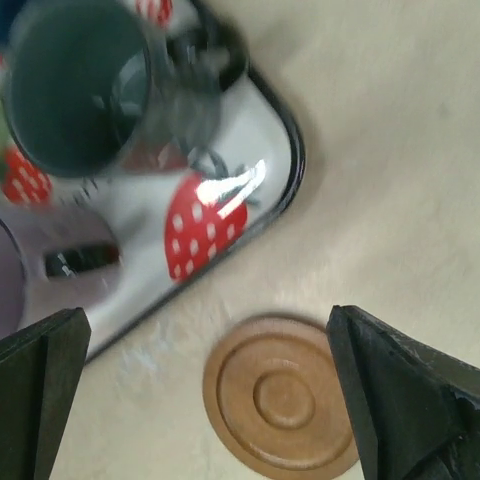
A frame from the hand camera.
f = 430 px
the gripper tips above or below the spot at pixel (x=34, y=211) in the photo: Below.
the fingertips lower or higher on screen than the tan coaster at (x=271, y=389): Higher.
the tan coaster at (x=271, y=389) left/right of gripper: Right.
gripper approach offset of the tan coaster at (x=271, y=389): 0.035 m.
